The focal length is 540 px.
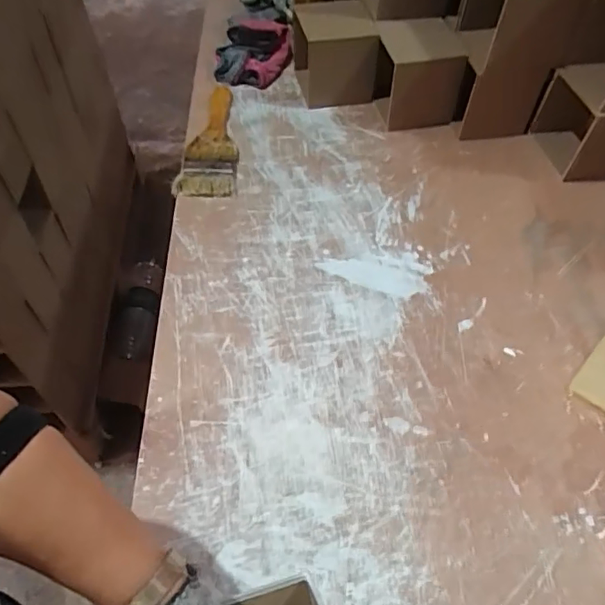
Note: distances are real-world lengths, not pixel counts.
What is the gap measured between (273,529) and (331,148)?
21.87 inches

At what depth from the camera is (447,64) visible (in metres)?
0.777

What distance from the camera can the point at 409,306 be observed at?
65.0 cm

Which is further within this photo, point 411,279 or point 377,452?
point 411,279

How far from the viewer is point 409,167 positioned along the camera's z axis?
795 millimetres

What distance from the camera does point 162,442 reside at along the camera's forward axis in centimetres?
53.6

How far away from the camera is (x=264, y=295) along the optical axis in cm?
64.9

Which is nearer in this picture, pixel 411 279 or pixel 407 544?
pixel 407 544

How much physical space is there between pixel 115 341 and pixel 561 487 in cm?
112.3

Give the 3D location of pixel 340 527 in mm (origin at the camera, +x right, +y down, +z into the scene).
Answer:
(35, 208, 489)

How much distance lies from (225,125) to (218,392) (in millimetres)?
449

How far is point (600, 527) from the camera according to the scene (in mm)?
497

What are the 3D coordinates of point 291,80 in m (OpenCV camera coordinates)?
(-0.018, -0.381, 0.935)

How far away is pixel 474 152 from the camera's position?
834 mm

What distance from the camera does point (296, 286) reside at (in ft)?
2.158

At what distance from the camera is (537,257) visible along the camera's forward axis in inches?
27.47

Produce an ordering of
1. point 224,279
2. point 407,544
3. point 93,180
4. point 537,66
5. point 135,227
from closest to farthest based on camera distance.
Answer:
point 407,544 < point 224,279 < point 537,66 < point 93,180 < point 135,227

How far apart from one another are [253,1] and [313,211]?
538 millimetres

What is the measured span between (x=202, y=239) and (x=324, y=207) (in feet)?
0.565

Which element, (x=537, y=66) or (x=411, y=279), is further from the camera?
(x=537, y=66)

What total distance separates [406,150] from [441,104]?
91 mm

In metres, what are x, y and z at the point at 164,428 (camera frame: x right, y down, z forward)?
(-0.141, 0.128, 0.544)

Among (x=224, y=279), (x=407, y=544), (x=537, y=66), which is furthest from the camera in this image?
(x=537, y=66)
